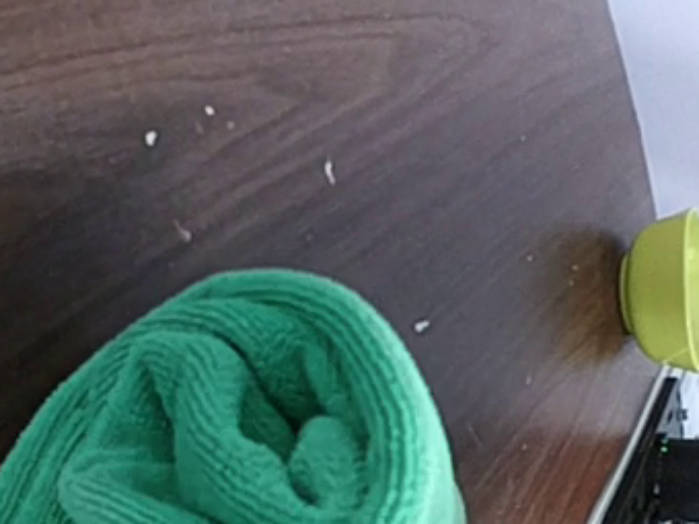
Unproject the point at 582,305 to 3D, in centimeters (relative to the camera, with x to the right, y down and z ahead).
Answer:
(13.4, 2.3, 38.2)

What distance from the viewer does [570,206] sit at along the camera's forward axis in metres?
0.377

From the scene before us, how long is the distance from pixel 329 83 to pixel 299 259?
61mm

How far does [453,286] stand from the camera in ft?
0.883

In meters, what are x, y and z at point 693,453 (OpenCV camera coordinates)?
(0.242, 0.128, 0.429)

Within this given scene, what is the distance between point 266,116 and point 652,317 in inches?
12.26

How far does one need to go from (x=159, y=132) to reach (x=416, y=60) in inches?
5.09

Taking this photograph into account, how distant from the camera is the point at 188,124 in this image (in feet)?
0.573

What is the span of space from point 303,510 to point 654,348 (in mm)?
376

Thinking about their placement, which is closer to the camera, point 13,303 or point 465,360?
point 13,303

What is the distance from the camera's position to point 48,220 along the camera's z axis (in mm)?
141

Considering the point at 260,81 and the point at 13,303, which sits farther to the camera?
the point at 260,81

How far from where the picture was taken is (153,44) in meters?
0.167

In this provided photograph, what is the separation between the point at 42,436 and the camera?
127 mm

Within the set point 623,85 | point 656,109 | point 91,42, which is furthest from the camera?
point 656,109

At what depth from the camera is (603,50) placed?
46.7 centimetres

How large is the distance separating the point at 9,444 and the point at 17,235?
0.145 ft

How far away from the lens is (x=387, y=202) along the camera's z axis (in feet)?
0.784

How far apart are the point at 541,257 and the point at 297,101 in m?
0.179

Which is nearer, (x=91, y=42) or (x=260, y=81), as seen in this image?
(x=91, y=42)

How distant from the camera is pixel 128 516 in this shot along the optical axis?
104 mm

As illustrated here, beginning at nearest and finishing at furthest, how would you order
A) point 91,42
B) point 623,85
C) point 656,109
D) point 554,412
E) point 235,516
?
point 235,516, point 91,42, point 554,412, point 623,85, point 656,109

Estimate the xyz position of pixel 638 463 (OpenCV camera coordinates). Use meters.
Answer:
(0.200, 0.135, 0.434)
